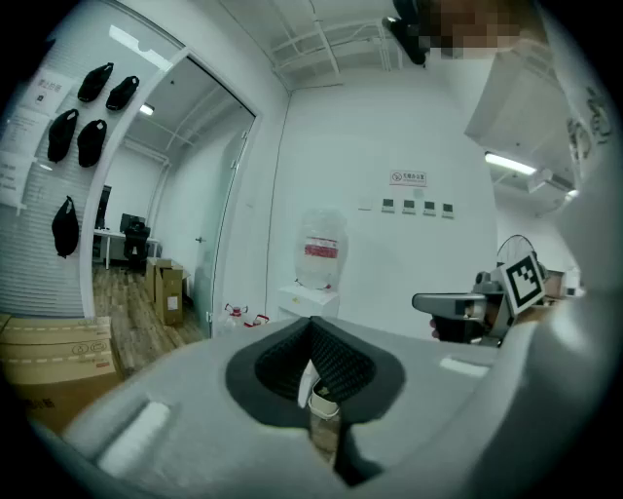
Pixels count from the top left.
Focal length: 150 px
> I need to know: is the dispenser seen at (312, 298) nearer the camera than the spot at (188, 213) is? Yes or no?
Yes
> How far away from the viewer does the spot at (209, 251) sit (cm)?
124.1 centimetres
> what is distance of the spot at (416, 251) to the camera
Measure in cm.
79.7 centimetres
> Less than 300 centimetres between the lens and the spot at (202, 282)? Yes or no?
Yes
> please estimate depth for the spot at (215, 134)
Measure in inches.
82.6 inches
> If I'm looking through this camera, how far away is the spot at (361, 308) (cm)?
88.6 centimetres
